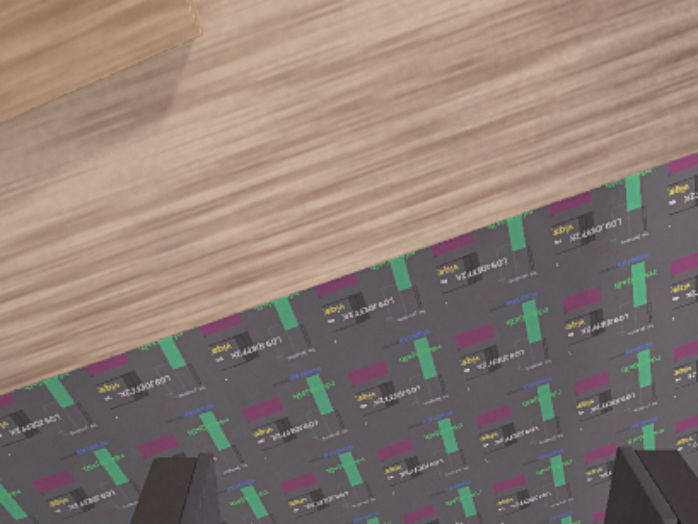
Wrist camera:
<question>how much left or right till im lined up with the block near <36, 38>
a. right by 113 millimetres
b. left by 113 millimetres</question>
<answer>b. left by 113 millimetres</answer>
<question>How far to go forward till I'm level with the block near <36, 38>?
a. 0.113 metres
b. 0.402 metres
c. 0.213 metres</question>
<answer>c. 0.213 metres</answer>
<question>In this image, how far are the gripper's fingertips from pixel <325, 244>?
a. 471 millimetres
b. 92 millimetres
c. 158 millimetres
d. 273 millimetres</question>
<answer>d. 273 millimetres</answer>
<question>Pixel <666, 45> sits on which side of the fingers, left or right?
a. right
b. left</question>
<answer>a. right</answer>
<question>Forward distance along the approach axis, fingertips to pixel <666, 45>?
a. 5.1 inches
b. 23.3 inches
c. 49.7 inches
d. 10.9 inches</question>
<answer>d. 10.9 inches</answer>
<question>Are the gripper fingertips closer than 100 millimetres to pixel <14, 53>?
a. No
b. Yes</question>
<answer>a. No</answer>
